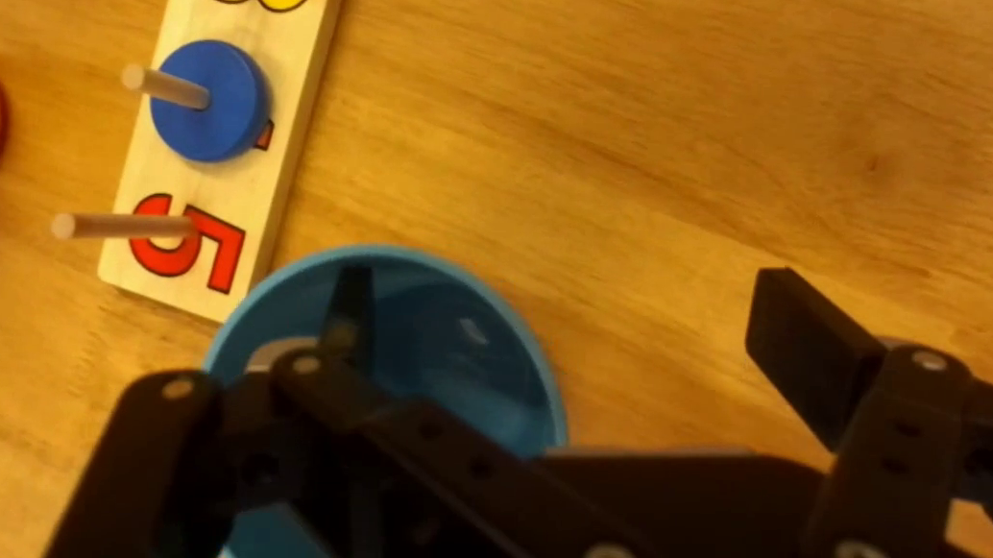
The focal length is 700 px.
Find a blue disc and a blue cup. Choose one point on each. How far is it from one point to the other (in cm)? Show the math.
Blue disc: at (210, 134), depth ≈ 22.0 cm
Blue cup: at (458, 351), depth ≈ 21.6 cm
Gap in the image plane ≈ 10.2 cm
Depth gap = 22.0 - 21.6 = 0.4 cm
Straight-line distance = √(gap in the image plane² + depth gap²) = √(10.2² + 0.4²) = 10.2 cm
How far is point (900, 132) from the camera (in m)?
0.194
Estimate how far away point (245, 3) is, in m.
0.228
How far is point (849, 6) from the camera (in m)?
0.197
